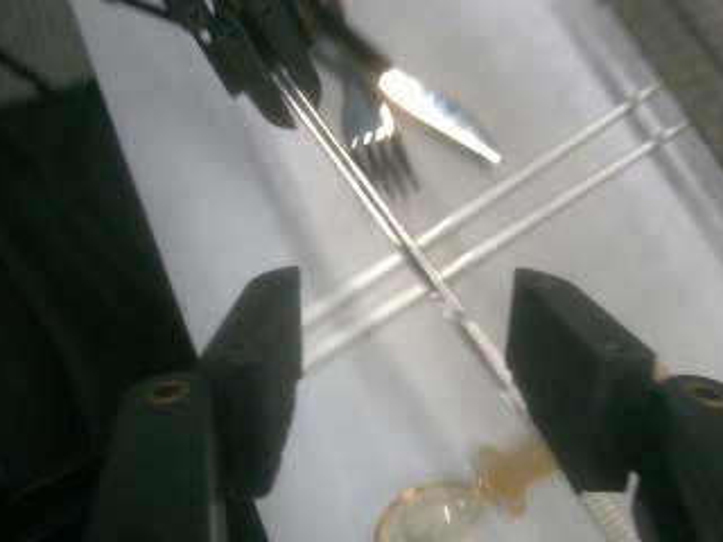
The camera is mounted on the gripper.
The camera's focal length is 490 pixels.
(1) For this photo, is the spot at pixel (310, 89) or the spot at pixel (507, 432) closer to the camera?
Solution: That would be the spot at pixel (310, 89).
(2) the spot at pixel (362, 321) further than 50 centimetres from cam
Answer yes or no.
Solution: no
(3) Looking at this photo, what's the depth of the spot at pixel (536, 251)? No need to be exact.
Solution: I'd say 21 centimetres.
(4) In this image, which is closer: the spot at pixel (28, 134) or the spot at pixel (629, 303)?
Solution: The spot at pixel (629, 303) is closer to the camera.
